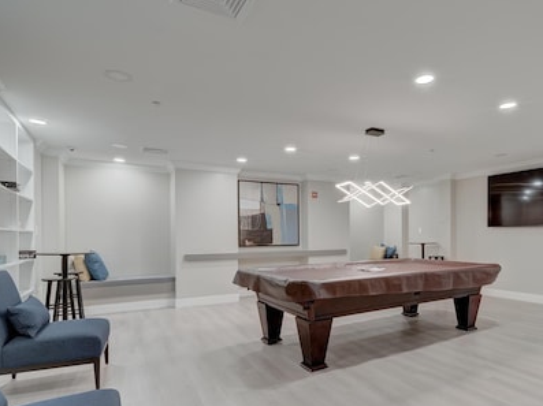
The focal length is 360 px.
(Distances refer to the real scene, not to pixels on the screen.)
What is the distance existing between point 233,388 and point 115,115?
3.07m

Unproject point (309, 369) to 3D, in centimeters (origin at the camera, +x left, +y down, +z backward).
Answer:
(-35, 150, -305)

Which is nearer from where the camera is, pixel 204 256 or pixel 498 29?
pixel 498 29

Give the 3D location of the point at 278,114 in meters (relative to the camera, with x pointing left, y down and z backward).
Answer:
(-0.11, -0.93, -3.98)

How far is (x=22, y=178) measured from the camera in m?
4.91

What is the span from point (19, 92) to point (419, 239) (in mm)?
7588

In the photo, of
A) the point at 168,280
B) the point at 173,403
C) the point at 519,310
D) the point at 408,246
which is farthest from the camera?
the point at 408,246

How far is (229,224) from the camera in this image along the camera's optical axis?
6790 mm

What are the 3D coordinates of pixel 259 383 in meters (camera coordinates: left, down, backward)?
(0.09, 1.49, -2.86)

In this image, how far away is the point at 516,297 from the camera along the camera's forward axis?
5889 mm

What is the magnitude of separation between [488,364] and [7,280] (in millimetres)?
4093

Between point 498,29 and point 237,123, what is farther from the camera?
point 237,123

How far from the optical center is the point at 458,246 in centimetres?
715

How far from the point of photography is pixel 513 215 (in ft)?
19.7

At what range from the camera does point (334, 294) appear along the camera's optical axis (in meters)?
3.03

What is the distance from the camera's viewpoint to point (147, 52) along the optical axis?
2796mm

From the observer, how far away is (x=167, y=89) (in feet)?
11.4

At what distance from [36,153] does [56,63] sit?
297cm

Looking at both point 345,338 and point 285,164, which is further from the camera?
point 285,164

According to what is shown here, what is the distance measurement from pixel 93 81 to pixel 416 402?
3.62 m

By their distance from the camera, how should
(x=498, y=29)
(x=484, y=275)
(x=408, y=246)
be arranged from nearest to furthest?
1. (x=498, y=29)
2. (x=484, y=275)
3. (x=408, y=246)

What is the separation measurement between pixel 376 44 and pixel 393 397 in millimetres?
2525

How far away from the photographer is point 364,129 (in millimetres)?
4354
